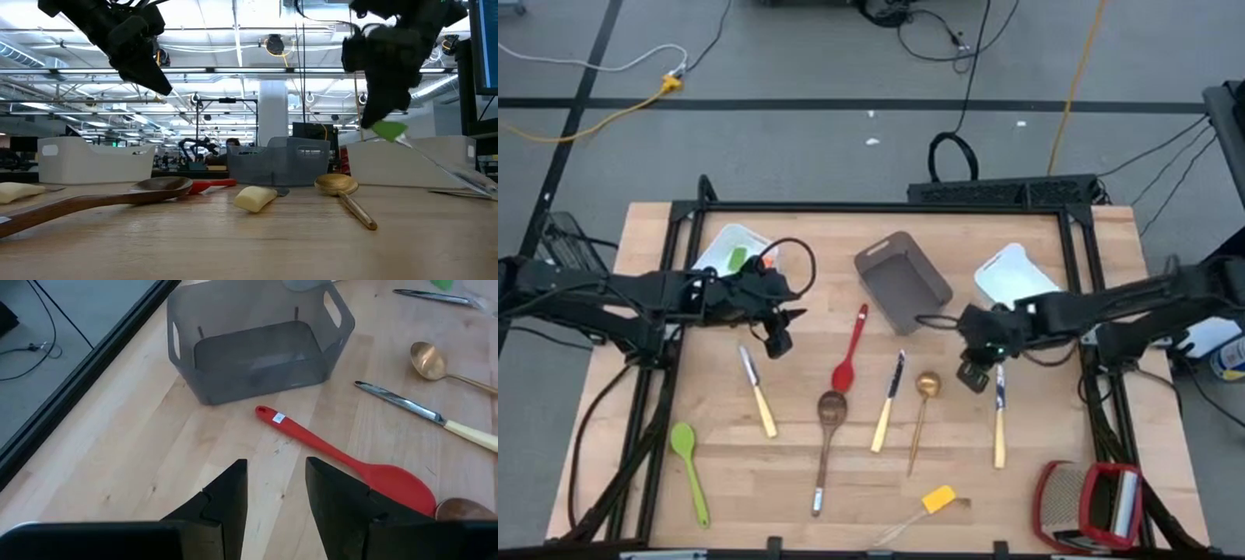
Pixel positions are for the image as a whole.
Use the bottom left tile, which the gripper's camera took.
[request] Is the pointing axis of your fingers within 40mm of the red spoon at (342,455)? Reply YES or NO.
[reply] NO
[request] Teleop check — nudging the hand 300mm forward, would it still be short of the red spoon at (342,455)? Reply YES or NO.
[reply] NO
